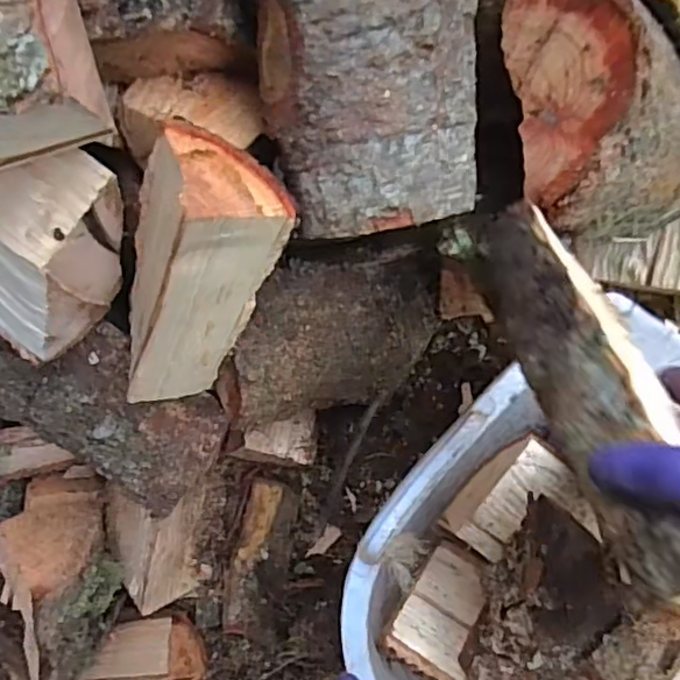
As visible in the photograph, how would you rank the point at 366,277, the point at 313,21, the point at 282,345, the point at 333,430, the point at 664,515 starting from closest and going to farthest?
1. the point at 664,515
2. the point at 313,21
3. the point at 282,345
4. the point at 366,277
5. the point at 333,430

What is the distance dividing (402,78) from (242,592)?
0.605 metres

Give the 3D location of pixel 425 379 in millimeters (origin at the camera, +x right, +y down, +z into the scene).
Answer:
(80, 39, 661)

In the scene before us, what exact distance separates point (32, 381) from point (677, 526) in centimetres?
46.9

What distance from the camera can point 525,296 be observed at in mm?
379

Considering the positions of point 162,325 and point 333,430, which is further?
point 333,430

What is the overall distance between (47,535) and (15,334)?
306mm

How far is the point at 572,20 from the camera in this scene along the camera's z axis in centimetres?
42.0

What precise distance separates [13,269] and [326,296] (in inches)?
9.73

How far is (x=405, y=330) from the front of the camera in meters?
0.598

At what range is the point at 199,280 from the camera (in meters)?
0.418

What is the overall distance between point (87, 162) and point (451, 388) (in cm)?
40.4

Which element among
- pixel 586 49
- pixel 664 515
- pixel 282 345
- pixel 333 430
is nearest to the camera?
pixel 664 515

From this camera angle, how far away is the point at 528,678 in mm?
536

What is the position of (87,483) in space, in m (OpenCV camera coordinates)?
(-0.295, 0.168, 0.750)

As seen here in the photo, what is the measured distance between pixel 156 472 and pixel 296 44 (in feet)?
1.187

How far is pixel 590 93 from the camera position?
0.417 metres

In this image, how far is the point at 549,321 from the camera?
1.203ft

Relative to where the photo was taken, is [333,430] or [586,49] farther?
[333,430]

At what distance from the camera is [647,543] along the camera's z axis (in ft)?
1.047

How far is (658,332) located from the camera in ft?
1.932

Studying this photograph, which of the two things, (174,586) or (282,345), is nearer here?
(282,345)

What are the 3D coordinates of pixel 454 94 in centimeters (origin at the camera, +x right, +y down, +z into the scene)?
(6.1, -13.4, 39.3)
